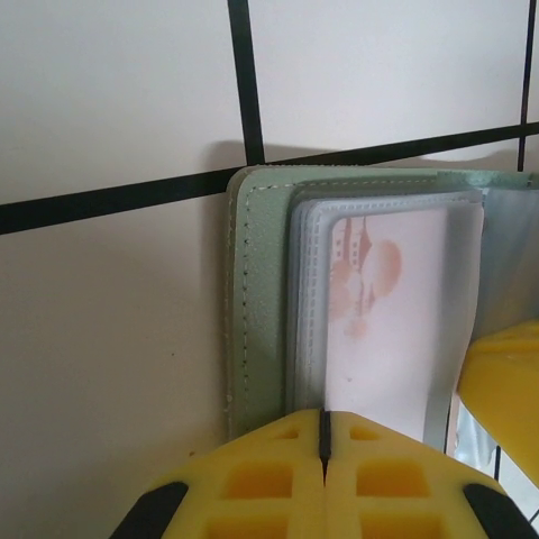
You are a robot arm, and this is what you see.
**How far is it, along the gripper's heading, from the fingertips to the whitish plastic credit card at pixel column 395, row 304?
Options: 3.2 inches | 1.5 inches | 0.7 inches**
0.7 inches

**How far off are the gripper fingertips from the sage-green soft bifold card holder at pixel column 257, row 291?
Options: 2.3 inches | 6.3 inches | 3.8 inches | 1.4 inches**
1.4 inches

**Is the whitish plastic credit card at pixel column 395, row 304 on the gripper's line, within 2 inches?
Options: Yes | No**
Yes

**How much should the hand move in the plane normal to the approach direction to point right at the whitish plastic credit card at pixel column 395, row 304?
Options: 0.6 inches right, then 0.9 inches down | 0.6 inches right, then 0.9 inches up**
0.6 inches right, then 0.9 inches up

